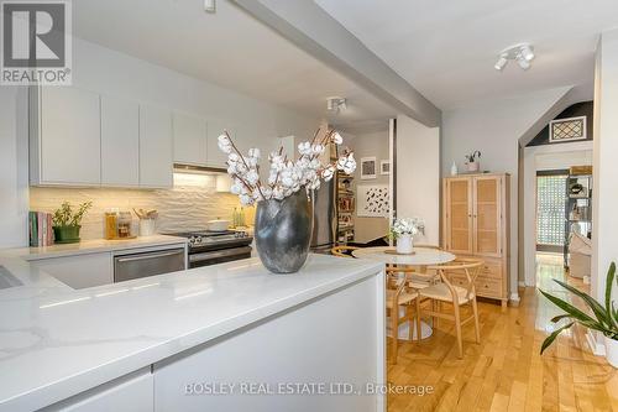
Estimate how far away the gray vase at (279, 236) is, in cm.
126.6
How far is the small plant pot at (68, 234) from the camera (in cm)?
270.1
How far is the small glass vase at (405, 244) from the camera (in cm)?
325.4
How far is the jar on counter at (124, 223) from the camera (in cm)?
309.4
